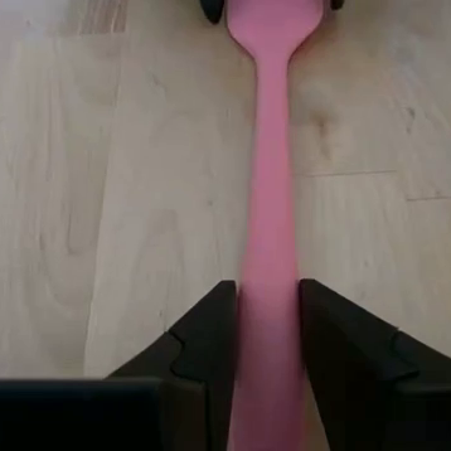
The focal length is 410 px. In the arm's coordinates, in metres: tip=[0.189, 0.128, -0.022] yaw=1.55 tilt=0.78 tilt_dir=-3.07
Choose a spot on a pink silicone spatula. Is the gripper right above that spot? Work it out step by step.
Pink silicone spatula: at (270, 22)
Where the gripper would land: (265, 296)
Offset right in the picture ≈ 0.006 m
Offset up in the picture ≈ 0.102 m
Picture right, in the arm's axes = (cos(yaw), sin(yaw)) = (cos(1.55), sin(1.55)) = (0.021, 1.000)
Picture up, in the arm's axes = (-sin(yaw), cos(yaw)) = (-1.000, 0.021)
Move = offset right × picture right + offset up × picture up = 0.006 × (0.021, 1.000) + 0.102 × (-1.000, 0.021) = (-0.102, 0.008) m
Target = tip + move = (0.189, 0.128) + (-0.102, 0.008) = (0.087, 0.136) m
Length of the move = √((-0.102)² + 0.008²) = 0.102 m
Lined up (within 0.02 m)? 0.102 ≥ 0.02, so no
